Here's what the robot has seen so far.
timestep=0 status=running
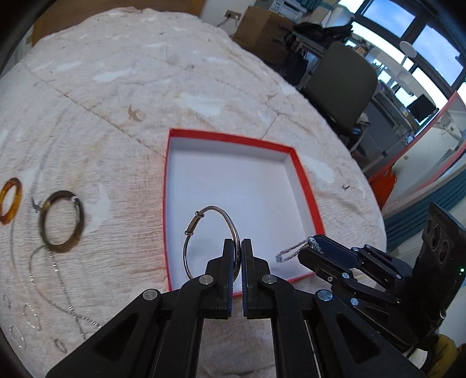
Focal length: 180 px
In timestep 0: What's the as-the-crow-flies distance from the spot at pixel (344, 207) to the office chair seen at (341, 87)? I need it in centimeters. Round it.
87 cm
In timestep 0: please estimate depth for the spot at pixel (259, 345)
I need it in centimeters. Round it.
15 cm
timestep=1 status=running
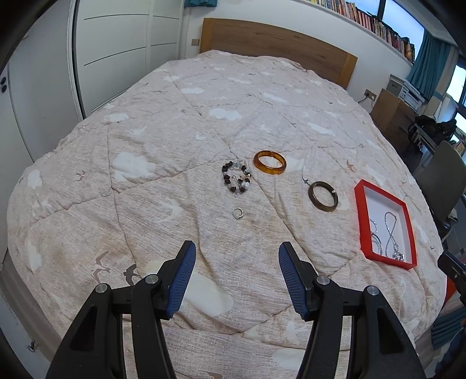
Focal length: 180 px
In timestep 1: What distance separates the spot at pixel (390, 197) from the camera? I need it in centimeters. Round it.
38 cm
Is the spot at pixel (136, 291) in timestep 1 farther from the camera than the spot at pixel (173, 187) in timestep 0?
no
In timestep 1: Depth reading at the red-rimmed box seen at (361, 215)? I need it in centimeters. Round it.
33 cm
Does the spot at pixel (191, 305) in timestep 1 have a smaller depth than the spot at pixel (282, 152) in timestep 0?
yes
